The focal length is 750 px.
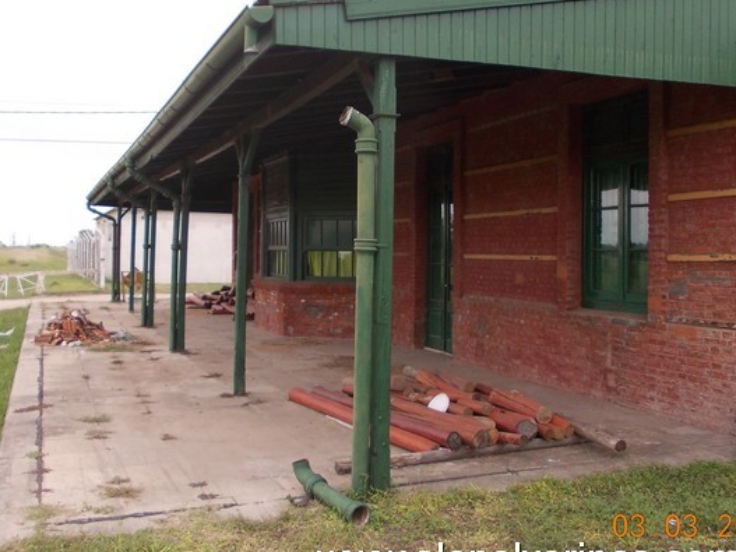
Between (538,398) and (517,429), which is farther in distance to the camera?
(538,398)

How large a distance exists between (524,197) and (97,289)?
24.9 m

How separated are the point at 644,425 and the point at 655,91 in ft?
9.92

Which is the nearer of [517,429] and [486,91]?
[517,429]

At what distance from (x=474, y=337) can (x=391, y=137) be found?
554 cm

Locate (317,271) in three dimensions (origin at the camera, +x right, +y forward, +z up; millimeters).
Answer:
(-916, 13559, 80)

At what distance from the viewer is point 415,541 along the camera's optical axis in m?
4.09

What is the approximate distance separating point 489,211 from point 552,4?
15.2ft

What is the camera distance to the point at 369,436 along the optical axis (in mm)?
4760

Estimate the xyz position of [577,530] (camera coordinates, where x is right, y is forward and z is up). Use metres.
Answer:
(1.16, 4.23, -1.41)

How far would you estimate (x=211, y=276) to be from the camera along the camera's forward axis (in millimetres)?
36143

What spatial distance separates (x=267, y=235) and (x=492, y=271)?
21.2ft

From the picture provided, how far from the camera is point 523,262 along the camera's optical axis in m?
8.86

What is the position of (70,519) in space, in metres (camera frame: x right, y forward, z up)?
(-1.73, 4.35, -1.41)

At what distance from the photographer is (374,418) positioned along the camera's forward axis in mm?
4777

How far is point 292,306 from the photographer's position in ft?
43.8

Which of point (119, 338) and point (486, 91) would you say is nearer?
point (486, 91)

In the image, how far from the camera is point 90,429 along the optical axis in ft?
21.6

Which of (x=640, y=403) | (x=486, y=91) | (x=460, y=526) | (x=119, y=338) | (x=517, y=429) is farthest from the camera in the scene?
(x=119, y=338)

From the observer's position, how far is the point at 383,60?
4.75 metres

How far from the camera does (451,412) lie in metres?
6.36

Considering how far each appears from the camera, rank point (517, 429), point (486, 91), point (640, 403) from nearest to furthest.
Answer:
point (517, 429) → point (640, 403) → point (486, 91)

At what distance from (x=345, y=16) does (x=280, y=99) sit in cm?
228
